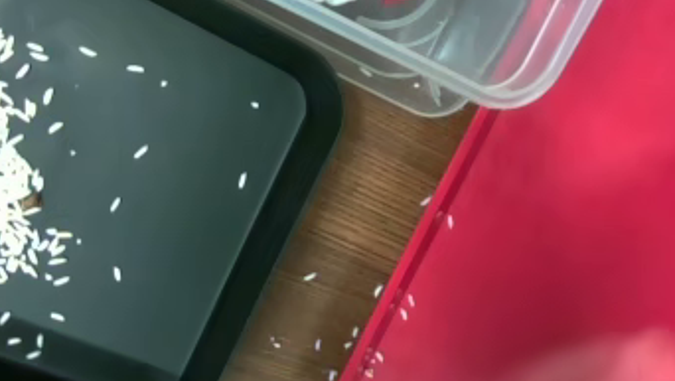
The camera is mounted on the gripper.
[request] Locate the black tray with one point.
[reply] x=190, y=147
